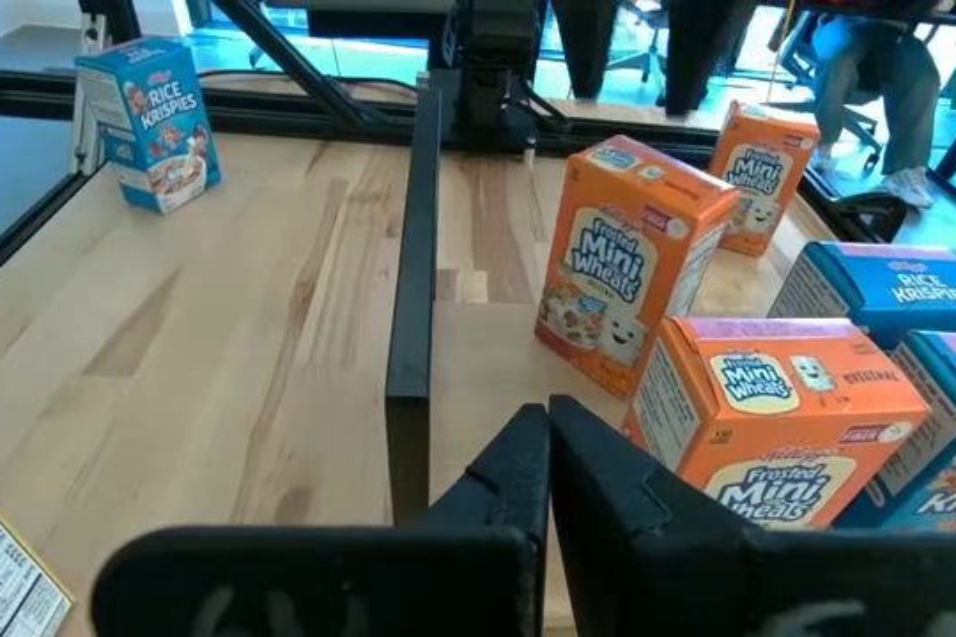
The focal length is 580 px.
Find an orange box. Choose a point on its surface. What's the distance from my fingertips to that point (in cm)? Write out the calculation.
Where the fingertips would meet: at (551, 418), depth ~ 10.9 cm
Orange box: at (778, 407), depth ~ 16.6 cm
Forward = object depth - fingertip depth = 16.6 - 10.9 = 5.7 cm
Right of the fingertips ~ 7.1 cm
Down from the fingertips ~ 0.7 cm
Total distance = sqrt(forward**2 + right**2 + down**2) = sqrt(5.7**2 + 7.1**2 + 0.7**2) = 9.1 cm
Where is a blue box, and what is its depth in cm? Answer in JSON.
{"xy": [903, 289], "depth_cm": 22.0}
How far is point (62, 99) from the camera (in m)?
0.611
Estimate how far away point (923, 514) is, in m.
0.202
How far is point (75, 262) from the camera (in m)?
0.435
